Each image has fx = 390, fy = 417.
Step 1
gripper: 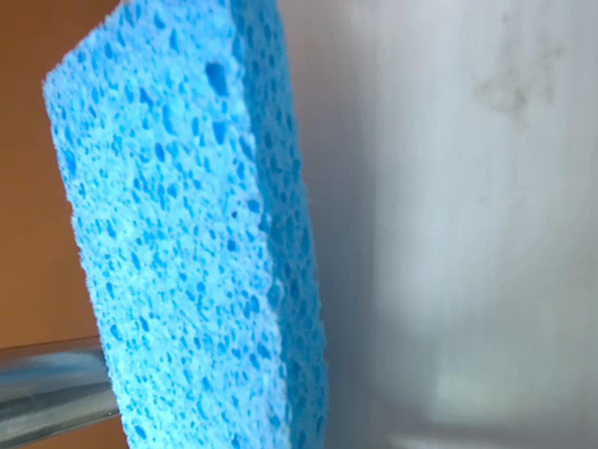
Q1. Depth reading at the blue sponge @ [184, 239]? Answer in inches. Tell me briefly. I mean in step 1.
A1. Maybe 3.3 inches.

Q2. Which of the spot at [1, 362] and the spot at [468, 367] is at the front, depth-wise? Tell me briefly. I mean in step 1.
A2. I'd say the spot at [468, 367].

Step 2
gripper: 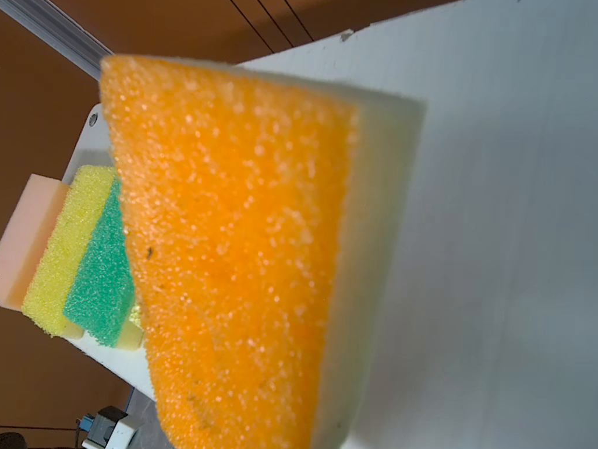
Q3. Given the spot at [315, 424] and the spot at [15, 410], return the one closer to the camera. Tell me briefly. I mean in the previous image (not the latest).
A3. Should be the spot at [315, 424].

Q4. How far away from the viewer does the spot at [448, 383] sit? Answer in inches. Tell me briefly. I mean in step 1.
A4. Looks like 3.1 inches.

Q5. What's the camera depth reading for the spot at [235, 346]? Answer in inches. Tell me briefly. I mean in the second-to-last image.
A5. Approximately 3.1 inches.

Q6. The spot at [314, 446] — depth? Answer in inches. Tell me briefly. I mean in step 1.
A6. I'd estimate 3.1 inches.

